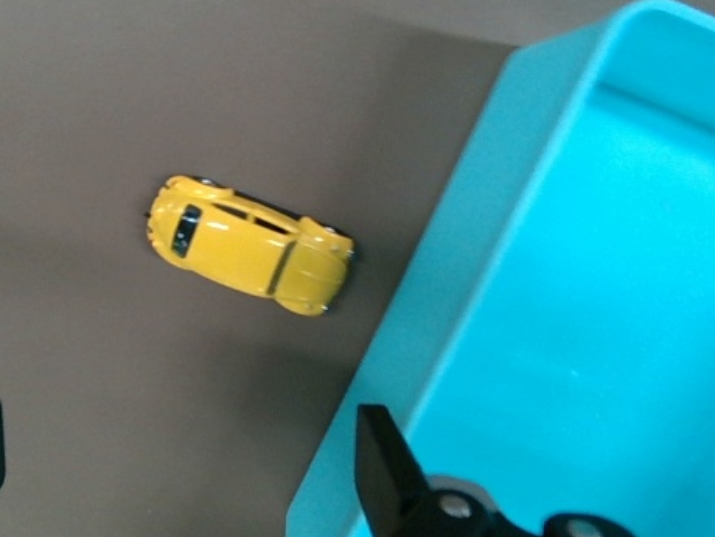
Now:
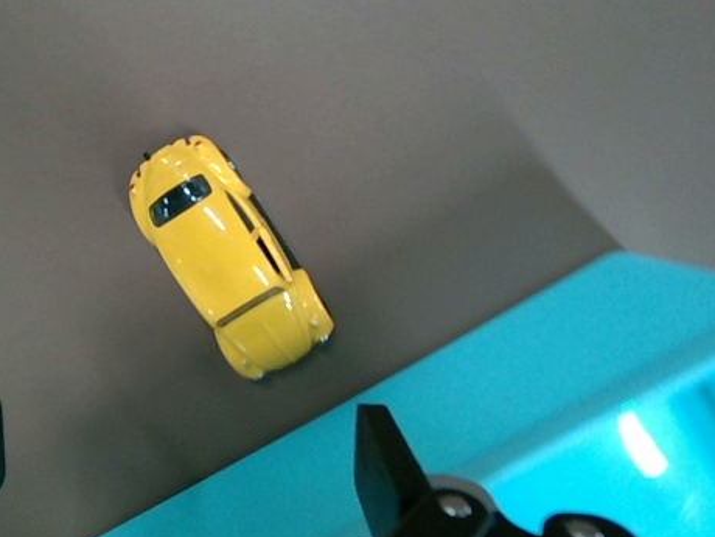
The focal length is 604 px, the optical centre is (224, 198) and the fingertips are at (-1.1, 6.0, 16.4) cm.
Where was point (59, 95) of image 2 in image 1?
[64, 214]
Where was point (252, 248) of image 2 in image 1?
[254, 228]
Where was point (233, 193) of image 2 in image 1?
[219, 201]
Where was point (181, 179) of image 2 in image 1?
[179, 215]
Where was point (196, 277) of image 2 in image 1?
[233, 273]
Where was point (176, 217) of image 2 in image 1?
[192, 241]
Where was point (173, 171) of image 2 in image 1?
[171, 213]
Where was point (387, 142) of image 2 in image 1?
[299, 91]
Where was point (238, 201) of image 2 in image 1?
[225, 204]
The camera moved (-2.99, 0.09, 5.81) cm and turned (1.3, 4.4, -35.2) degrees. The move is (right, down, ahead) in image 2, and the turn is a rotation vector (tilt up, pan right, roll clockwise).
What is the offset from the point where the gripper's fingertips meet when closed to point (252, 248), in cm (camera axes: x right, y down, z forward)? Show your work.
Match in image 1: (254, 228)
Lens distortion: small
Without the rotation = (254, 228) rotated by (-1.3, -4.4, 35.2) degrees = (184, 239)
Disparity in x = 184 − 252 = -68 px
Pixels from centre = 184 − 224 = -40 px
Depth = (focal length × move right − pixels from centre × move ahead) ÷ disparity = (604 × (-2.99) − (-40) × 5.81) ÷ (-68) = (-1805.96 − (-232.4)) ÷ (-68) = -1573.56 ÷ (-68) = 23.1 cm
Right of the camera = (x − centre x) × depth ÷ focal length = (252 − 224) × 23.1 ÷ 604 = 1.1 cm
Down from the camera = (y − centre y) × depth ÷ focal length = (248 − 198) × 23.1 ÷ 604 = 1.9 cm
From the fingertips = (right, down, depth) − fingertips = (1.1, 1.9, 23.1) − (-1.1, 6.0, 16.4) = (2.2, -4.1, 6.7) cm
If I closed now, would that point be between the fingertips? no
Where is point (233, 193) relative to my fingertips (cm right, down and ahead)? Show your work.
Match in image 1: (219, 201)
Lens distortion: small
Without the rotation = (219, 201) rotated by (-1.3, -4.4, 35.2) degrees = (170, 197)
Disparity in x = 170 − 233 = -63 px
Pixels from centre = 170 − 224 = -54 px
Depth = (focal length × move right − pixels from centre × move ahead) ÷ disparity = (604 × (-2.99) − (-54) × 5.81) ÷ (-63) = (-1805.96 − (-313.74)) ÷ (-63) = -1492.22 ÷ (-63) = 23.7 cm
Right of the camera = (x − centre x) × depth ÷ focal length = (233 − 224) × 23.7 ÷ 604 = 0.4 cm
Down from the camera = (y − centre y) × depth ÷ focal length = (193 − 198) × 23.7 ÷ 604 = -0.2 cm
From the fingertips = (right, down, depth) − fingertips = (0.4, -0.2, 23.7) − (-1.1, 6.0, 16.4) = (1.5, -6.2, 7.3) cm
If I closed now, would that point be between the fingertips? no
